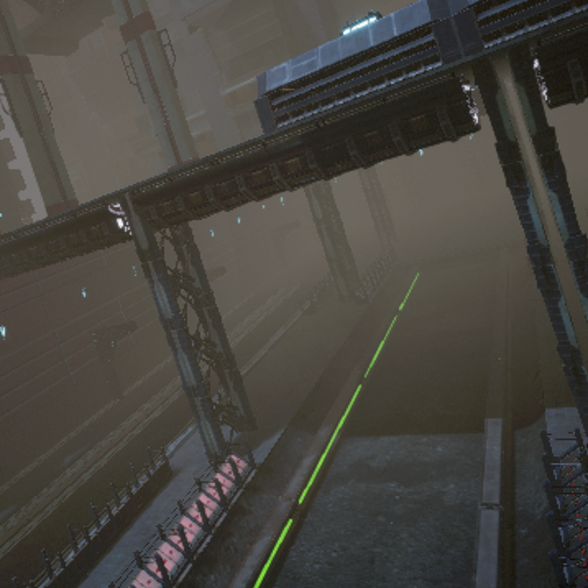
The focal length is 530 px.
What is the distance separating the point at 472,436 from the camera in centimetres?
2250

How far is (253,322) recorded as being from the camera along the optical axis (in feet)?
141

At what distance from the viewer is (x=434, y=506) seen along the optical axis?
19264mm

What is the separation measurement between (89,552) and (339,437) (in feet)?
36.1

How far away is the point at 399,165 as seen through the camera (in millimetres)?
69870

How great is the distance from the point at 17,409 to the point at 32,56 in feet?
167

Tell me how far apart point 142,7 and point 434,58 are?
69.0 ft

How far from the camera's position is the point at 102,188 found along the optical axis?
6509 cm

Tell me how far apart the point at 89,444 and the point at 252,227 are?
32.8 metres

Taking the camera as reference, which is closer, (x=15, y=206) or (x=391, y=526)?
(x=391, y=526)

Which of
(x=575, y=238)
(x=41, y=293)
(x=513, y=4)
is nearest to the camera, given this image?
(x=513, y=4)

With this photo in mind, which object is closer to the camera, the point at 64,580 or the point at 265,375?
the point at 64,580

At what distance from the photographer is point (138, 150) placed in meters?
49.2

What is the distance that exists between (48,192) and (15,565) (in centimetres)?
1828

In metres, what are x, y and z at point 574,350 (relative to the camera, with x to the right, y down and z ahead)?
(7.60, 1.39, 16.53)

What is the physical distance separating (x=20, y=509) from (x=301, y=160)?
20.3 m

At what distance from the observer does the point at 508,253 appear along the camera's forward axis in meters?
42.1

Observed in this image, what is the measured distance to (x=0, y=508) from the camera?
24.5 m

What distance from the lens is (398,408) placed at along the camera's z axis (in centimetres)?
2604

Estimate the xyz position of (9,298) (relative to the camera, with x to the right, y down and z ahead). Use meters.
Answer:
(-16.37, 0.24, 28.21)

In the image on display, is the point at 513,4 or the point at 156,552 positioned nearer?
the point at 513,4

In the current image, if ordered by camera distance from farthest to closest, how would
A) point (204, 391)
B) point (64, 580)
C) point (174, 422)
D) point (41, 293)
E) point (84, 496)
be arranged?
point (41, 293) → point (174, 422) → point (84, 496) → point (204, 391) → point (64, 580)

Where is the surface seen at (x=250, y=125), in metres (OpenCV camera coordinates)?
(-3.79, -14.27, 42.67)
